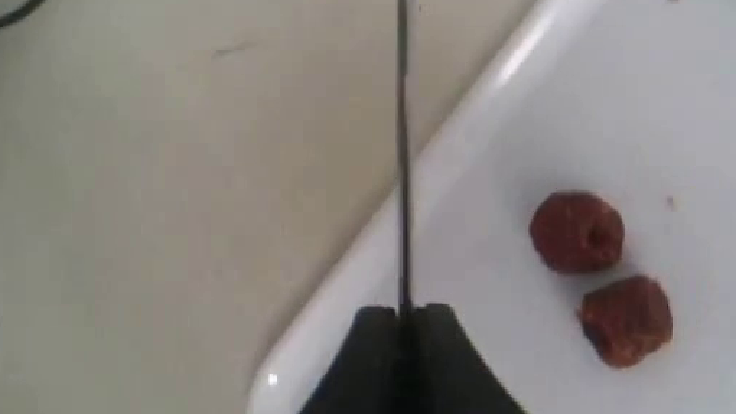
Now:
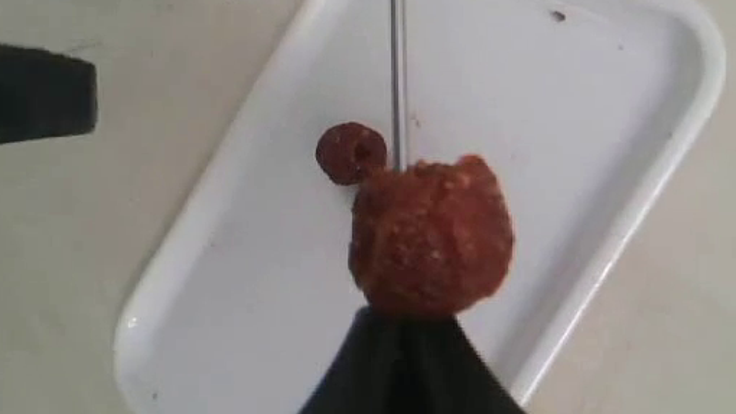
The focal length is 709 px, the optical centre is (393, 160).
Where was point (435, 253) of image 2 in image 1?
moved
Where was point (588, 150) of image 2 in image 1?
out of view
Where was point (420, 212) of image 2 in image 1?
moved
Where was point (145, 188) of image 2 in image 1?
[301, 219]
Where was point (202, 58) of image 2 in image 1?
[383, 78]
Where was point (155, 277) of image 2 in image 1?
[304, 330]
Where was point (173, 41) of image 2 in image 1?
[351, 54]
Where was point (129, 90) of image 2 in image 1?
[294, 103]
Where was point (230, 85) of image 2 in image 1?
[413, 115]
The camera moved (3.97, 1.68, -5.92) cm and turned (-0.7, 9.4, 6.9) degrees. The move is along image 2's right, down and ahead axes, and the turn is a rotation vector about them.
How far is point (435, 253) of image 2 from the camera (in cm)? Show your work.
Same point in image 1: it moved, so can't triangulate
Depth ≈ 10.5 cm
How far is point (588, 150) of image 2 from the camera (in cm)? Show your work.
Same point in image 1: out of view, so can't triangulate
Depth ≈ 24.1 cm
